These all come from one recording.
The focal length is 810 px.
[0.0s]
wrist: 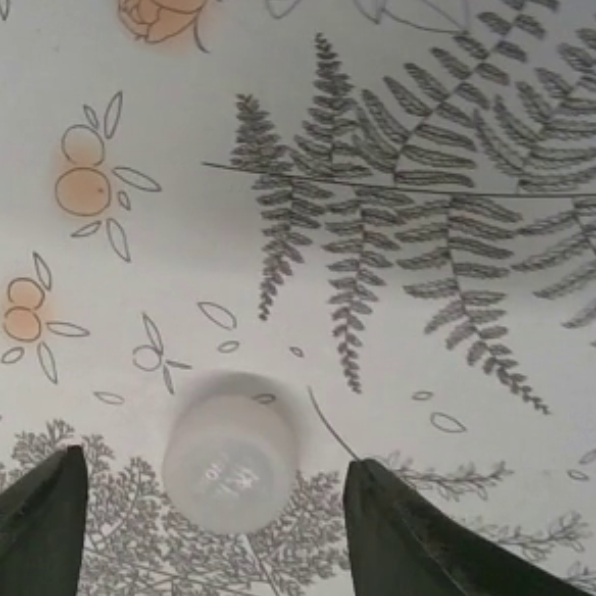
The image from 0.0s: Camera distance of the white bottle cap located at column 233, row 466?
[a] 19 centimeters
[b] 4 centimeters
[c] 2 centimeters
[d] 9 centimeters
a
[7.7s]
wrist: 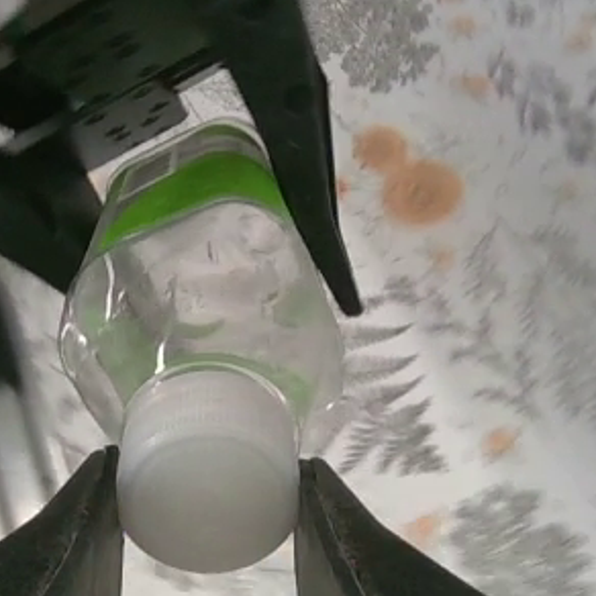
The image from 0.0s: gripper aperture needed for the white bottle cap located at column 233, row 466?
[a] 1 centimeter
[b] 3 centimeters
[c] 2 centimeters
b
